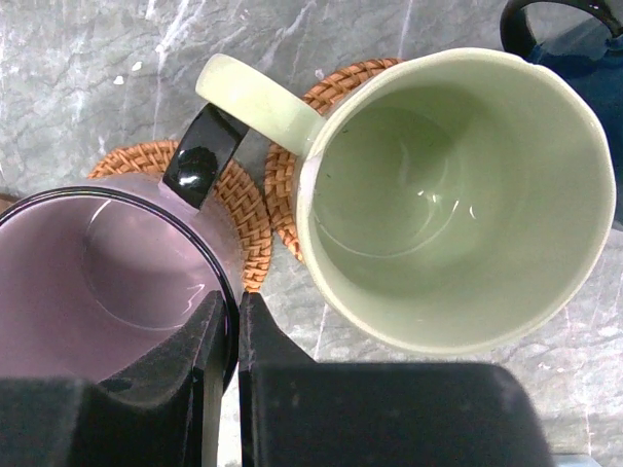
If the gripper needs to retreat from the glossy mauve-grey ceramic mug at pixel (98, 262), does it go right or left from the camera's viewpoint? Right
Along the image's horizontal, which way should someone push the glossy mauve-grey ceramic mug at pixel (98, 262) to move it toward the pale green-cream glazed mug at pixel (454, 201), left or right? Right
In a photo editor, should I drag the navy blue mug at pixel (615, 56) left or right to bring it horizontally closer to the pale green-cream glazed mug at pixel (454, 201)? Left
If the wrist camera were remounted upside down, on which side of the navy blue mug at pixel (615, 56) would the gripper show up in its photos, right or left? Right
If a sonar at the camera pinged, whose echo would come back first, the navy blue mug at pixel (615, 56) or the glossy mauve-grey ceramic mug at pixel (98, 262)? The navy blue mug
